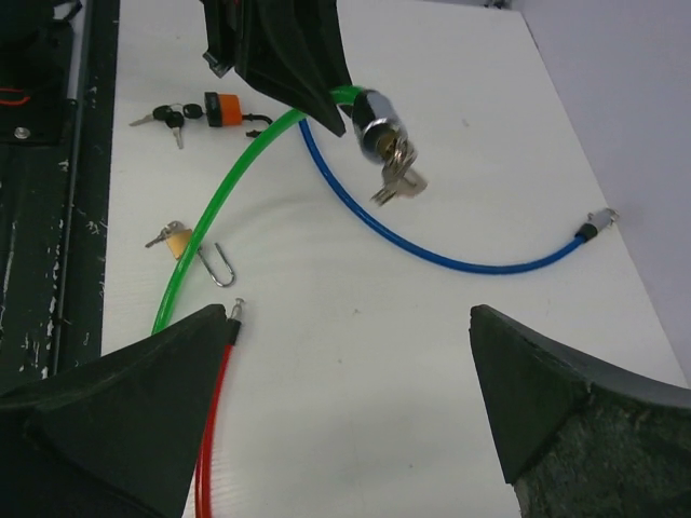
The segment joining the surface at (x=299, y=423) and the surface at (x=216, y=257) has a length of twenty centimetres.
The picture puts the surface at (x=406, y=185) at a depth of eighteen centimetres.
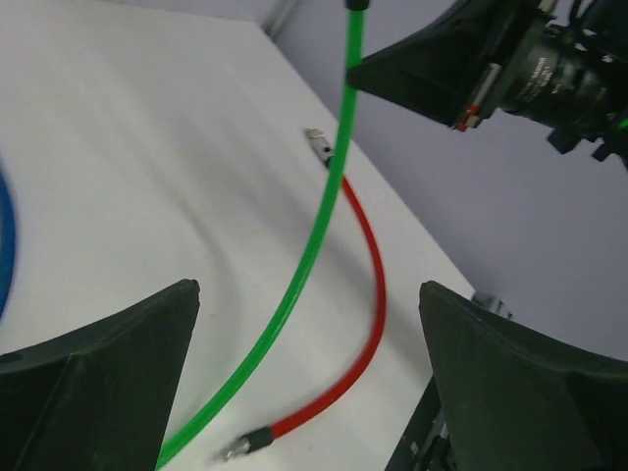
The segment joining the surface at (x=301, y=389) and the surface at (x=554, y=248) has a length of fifty-five centimetres.
The picture puts the surface at (x=554, y=248) at a depth of sixty-eight centimetres.
